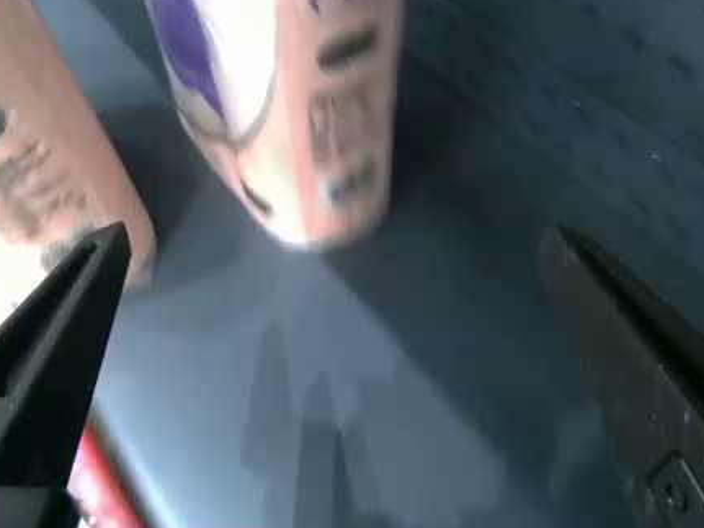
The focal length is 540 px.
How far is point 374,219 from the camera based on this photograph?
0.299 m

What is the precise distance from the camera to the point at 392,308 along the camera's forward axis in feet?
0.910

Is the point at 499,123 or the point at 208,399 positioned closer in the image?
the point at 208,399

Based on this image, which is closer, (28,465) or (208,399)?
(28,465)

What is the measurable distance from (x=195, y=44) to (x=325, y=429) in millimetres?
179

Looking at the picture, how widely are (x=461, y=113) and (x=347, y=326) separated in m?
0.162

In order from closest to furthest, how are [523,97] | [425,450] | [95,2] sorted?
[425,450] < [523,97] < [95,2]

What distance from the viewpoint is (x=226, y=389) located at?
0.246 meters

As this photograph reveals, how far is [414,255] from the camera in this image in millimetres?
295

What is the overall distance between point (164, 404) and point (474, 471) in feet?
0.463

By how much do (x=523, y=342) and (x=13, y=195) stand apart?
0.775 ft

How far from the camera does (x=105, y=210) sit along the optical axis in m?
0.230

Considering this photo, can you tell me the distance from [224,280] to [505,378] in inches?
5.78

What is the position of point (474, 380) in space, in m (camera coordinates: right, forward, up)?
(0.057, 0.262, -0.055)

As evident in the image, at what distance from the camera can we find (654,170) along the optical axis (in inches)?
11.16

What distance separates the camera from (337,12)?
0.181 metres

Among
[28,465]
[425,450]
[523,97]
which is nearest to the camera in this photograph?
[28,465]

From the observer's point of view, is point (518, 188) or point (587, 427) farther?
point (518, 188)

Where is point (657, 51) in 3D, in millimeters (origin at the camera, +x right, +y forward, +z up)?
(135, 253, 95)

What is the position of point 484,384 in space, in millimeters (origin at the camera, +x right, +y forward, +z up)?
(61, 261, -57)

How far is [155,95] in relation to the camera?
353 mm

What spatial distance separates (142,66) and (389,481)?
0.319m

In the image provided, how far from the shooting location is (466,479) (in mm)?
238
